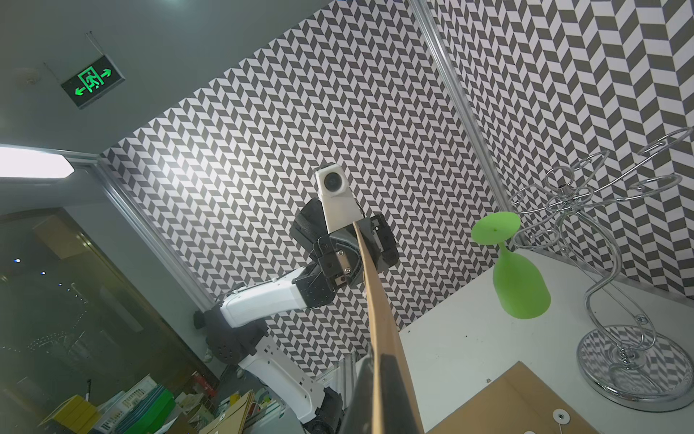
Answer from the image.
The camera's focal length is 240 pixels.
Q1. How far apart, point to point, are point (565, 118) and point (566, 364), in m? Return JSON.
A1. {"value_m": 0.456}

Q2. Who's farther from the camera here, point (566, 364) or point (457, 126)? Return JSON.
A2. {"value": "point (457, 126)"}

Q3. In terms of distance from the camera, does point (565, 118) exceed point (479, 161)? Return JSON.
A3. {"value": false}

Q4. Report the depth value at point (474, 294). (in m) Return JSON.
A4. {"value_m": 0.743}

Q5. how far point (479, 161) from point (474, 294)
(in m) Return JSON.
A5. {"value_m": 0.409}

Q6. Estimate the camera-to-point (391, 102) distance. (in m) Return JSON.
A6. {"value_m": 0.759}

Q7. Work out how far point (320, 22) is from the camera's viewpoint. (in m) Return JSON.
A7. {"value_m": 0.699}

